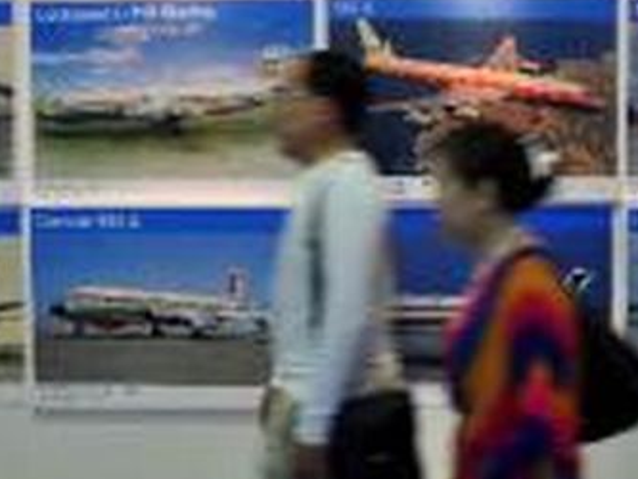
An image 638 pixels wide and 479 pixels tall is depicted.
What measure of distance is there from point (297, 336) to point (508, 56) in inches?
74.2

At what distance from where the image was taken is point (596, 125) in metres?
4.94

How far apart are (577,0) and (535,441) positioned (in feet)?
7.99

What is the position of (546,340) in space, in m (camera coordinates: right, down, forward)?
(0.39, 0.17, 2.74)

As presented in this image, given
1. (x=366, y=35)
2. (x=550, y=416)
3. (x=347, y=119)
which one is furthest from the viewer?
(x=366, y=35)

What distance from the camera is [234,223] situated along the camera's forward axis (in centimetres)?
497

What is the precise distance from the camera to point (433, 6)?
16.0 ft

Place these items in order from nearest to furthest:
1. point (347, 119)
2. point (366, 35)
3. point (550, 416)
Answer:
point (550, 416), point (347, 119), point (366, 35)

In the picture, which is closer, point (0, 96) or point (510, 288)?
point (510, 288)

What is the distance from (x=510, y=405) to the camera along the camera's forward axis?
274cm

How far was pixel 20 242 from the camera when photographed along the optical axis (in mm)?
5031

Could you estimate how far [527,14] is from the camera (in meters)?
4.88

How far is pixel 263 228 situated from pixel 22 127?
820 mm

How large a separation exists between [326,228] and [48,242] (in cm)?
199

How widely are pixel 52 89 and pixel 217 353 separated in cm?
97

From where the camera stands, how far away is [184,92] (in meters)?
4.95

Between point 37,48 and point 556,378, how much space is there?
2.69 metres

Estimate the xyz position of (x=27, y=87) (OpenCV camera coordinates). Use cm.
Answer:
(-91, -47, 498)

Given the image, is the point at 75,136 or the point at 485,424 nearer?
the point at 485,424

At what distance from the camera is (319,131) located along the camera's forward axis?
10.9 feet

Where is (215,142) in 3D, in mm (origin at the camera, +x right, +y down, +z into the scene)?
(-321, -301, 4971)

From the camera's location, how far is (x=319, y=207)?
10.6 feet

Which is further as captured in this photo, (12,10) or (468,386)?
(12,10)
